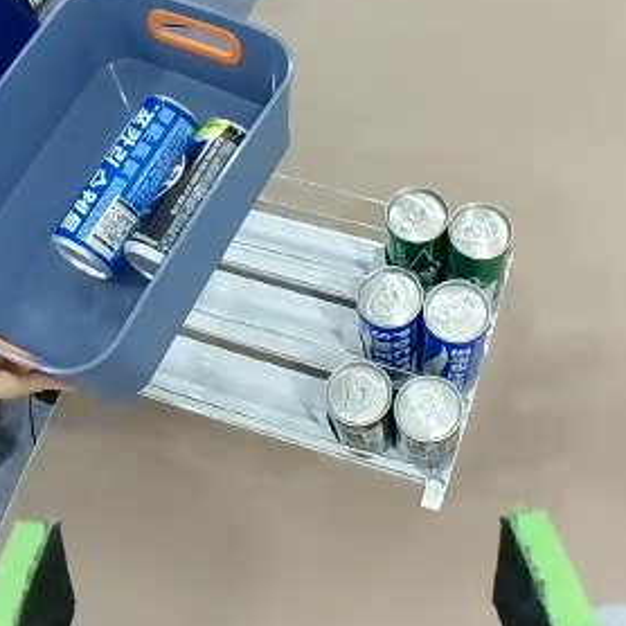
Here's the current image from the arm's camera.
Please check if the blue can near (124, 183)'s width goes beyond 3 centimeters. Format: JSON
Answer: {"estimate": true}
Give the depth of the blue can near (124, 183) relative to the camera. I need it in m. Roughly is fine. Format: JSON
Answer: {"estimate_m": 0.55}
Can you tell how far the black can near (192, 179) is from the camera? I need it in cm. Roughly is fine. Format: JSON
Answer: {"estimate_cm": 56}
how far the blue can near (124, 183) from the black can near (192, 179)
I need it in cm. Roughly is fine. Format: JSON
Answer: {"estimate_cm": 5}
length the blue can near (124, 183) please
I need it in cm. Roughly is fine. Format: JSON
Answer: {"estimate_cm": 13}
